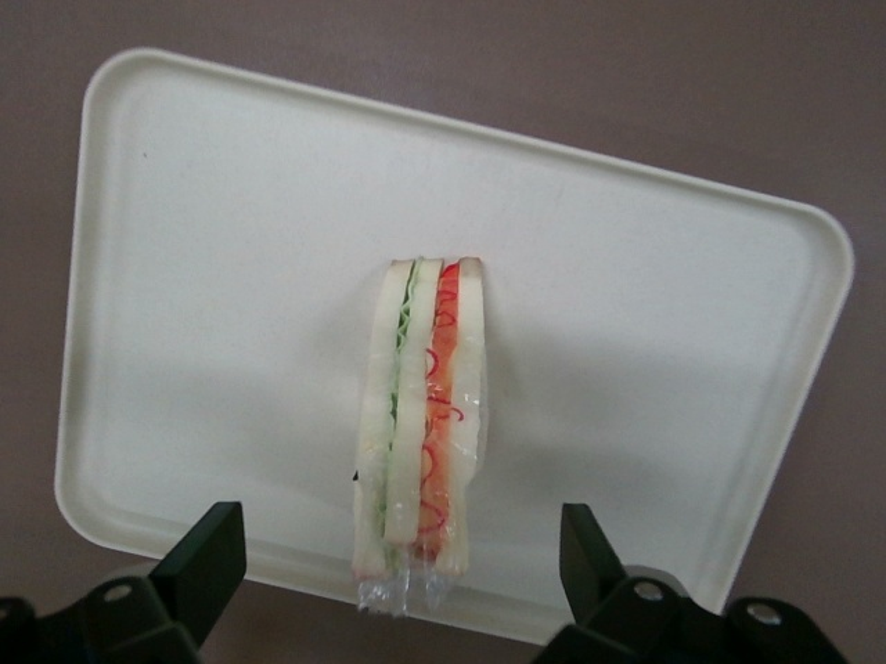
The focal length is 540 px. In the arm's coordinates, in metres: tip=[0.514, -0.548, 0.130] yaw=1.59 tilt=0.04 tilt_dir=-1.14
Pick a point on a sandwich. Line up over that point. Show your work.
Sandwich: at (422, 415)
Where the gripper would land: (420, 446)
Offset right in the picture ≈ 0.000 m
Offset up in the picture ≈ 0.009 m
Picture right, in the arm's axes = (cos(yaw), sin(yaw)) = (cos(1.59), sin(1.59)) = (-0.019, 1.000)
Picture up, in the arm's axes = (-sin(yaw), cos(yaw)) = (-1.000, -0.019)
Move = offset right × picture right + offset up × picture up = 0.000 × (-0.019, 1.000) + 0.009 × (-1.000, -0.019) = (-0.009, 0.000) m
New position = tip + move = (0.514, -0.548) + (-0.009, 0.000) = (0.505, -0.548) m
Distance to move = √((-0.009)² + 0.000²) = 0.009 m
Lined up before moving (within 0.02 m)? 0.009 < 0.02, so yes
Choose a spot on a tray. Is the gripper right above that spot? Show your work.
Tray: at (208, 277)
Where the gripper would land: (420, 446)
Offset right in the picture ≈ -0.117 m
Offset up in the picture ≈ 0.063 m
Picture right, in the arm's axes = (cos(yaw), sin(yaw)) = (cos(1.59), sin(1.59)) = (-0.019, 1.000)
Picture up, in the arm's axes = (-sin(yaw), cos(yaw)) = (-1.000, -0.019)
Move = offset right × picture right + offset up × picture up = -0.117 × (-0.019, 1.000) + 0.063 × (-1.000, -0.019) = (-0.061, -0.118) m
New position = tip + move = (0.514, -0.548) + (-0.061, -0.118) = (0.453, -0.666) m
Distance to move = √((-0.061)² + (-0.118)²) = 0.133 m
Lined up (within 0.02 m)? 0.133 ≥ 0.02, so no
